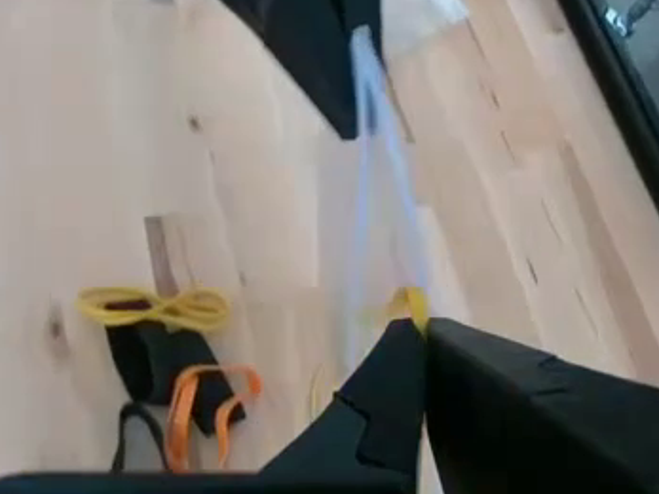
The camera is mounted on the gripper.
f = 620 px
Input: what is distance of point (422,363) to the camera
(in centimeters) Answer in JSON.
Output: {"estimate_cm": 8.4}
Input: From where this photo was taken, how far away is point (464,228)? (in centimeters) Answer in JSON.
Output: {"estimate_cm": 39.5}
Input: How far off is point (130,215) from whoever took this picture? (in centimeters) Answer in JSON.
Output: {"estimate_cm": 34.2}
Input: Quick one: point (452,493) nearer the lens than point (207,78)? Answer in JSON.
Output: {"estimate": true}
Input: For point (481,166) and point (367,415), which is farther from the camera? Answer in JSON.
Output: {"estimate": "point (481,166)"}
